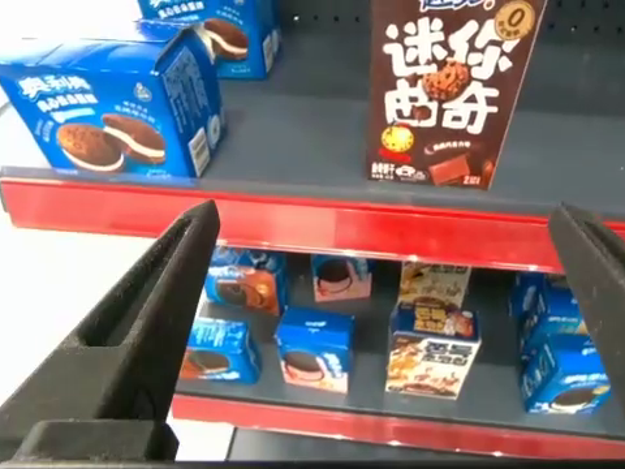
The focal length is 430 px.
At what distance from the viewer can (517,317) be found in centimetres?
63.7

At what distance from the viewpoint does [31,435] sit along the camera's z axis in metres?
0.063

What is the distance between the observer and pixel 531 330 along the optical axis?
0.566 m

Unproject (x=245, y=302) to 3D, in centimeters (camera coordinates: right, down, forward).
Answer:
(-10.4, 10.8, 68.0)

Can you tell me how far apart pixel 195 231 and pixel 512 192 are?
25.1 cm

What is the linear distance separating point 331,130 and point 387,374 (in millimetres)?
397

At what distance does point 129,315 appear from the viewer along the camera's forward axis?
0.294 ft

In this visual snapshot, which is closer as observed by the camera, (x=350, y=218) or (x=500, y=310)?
(x=350, y=218)

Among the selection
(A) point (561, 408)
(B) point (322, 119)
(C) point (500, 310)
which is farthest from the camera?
(C) point (500, 310)

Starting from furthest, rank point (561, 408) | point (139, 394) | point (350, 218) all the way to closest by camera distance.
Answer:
point (561, 408) > point (350, 218) > point (139, 394)

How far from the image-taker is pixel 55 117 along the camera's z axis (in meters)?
0.288

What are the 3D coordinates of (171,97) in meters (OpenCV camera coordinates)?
(-0.085, -0.084, 0.268)

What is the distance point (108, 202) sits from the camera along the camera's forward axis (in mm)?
318

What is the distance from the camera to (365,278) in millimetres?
673

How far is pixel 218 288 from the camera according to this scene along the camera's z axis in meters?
0.670

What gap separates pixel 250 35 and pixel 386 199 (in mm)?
212

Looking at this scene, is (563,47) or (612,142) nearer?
(612,142)

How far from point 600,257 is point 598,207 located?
0.226 m

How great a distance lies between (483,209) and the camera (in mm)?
282

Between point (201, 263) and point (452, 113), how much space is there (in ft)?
0.670

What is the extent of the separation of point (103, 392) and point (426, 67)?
23.6 centimetres

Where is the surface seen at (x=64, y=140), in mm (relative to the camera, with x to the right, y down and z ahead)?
(-166, -64, 300)

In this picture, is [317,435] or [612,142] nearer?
[612,142]
